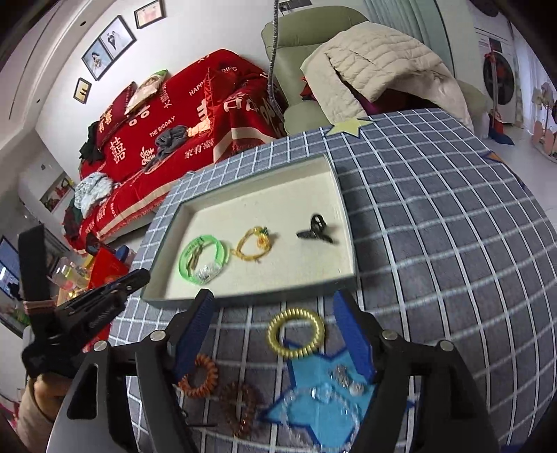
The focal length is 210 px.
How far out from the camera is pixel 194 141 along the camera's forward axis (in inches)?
45.33

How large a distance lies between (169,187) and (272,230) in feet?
3.734

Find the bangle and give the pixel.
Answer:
(204, 260)

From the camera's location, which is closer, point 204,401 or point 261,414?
point 261,414

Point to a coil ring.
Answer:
(296, 333)

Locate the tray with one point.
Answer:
(343,222)

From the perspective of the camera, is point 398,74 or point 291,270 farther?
point 398,74

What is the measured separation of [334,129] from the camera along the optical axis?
41.0 centimetres

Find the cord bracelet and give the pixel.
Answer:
(252, 245)

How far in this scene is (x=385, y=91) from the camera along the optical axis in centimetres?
48.2

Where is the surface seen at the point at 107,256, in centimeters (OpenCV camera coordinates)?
(-51.8, 5.7, 52.6)

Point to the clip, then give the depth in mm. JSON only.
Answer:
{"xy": [315, 229], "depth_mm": 242}

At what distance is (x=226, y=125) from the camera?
2.893 ft

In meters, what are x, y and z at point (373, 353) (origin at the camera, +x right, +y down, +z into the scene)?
(0.038, 0.044, 0.066)

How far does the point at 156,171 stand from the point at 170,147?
0.664ft

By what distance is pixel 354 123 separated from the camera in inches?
15.67

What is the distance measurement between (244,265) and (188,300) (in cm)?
8.3

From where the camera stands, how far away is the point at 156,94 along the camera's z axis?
1.280 m

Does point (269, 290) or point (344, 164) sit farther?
point (344, 164)

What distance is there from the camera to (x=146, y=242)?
42.8cm

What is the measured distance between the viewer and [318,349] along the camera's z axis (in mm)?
174

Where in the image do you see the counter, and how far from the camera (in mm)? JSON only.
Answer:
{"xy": [453, 243], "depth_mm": 171}

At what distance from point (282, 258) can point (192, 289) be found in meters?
0.136
